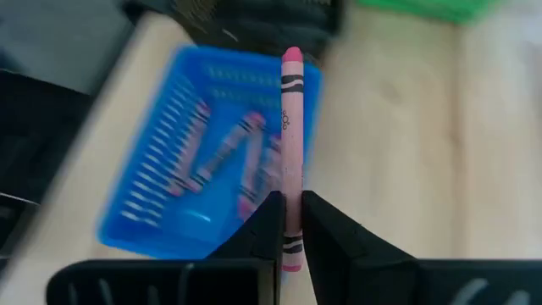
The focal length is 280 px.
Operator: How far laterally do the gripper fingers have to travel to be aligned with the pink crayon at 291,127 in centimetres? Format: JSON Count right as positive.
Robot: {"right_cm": -0.3}
